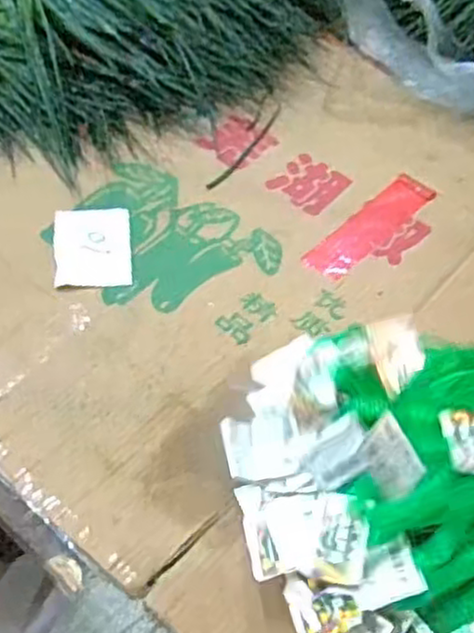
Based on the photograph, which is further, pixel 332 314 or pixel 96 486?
pixel 332 314

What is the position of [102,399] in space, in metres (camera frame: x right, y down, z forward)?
(-0.116, 0.073, 0.614)

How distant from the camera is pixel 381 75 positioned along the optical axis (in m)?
0.904

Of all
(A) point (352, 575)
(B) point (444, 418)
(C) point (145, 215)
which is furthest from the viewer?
(C) point (145, 215)

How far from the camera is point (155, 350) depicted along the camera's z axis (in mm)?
652

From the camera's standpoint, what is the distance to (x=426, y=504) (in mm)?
500

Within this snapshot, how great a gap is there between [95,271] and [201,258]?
10.4cm

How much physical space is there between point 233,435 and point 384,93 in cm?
50.2

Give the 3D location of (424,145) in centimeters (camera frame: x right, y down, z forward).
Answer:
(21.0, -18.6, 82.3)

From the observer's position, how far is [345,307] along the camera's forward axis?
68.5 cm

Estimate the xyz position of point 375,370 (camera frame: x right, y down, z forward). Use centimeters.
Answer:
(10.7, 4.3, 54.7)

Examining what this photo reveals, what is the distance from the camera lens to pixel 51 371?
2.070ft

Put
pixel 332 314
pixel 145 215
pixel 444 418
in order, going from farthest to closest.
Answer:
1. pixel 145 215
2. pixel 332 314
3. pixel 444 418

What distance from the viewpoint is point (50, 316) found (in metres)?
0.680

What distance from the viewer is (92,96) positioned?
32.84 inches

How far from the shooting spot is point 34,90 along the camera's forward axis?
842 mm

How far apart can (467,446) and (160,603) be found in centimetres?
25.5

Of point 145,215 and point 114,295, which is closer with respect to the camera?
point 114,295

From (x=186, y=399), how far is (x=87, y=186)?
0.289 m

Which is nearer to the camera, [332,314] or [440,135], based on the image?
[332,314]

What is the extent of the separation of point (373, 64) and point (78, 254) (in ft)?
1.487

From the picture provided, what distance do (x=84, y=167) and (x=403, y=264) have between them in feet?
1.171

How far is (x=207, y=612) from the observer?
0.492 metres
